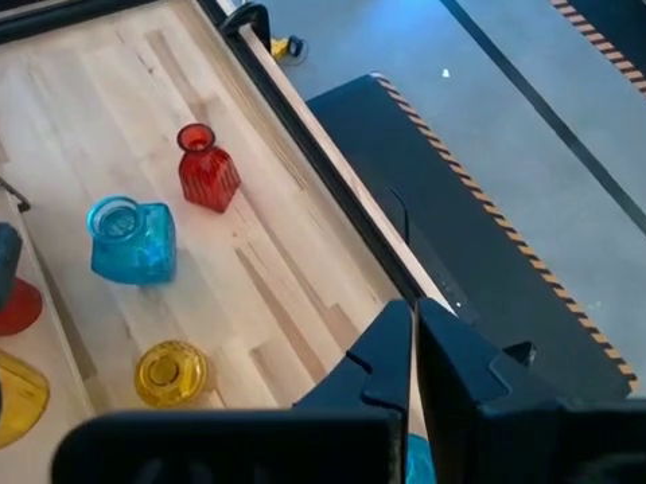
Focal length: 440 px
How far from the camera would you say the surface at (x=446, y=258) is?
About 4.7ft.

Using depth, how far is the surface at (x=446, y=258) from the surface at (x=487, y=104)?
Roughly 2.5ft in a straight line.

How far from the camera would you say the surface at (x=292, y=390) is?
Roughly 1.6ft from the viewpoint.

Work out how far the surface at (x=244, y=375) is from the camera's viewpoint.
1.6ft from the camera.

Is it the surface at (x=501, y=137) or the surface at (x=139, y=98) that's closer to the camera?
The surface at (x=139, y=98), by the look of it.

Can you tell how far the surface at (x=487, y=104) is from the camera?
I'd estimate 5.7ft.

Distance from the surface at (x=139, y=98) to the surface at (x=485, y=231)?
Estimated: 4.0ft.

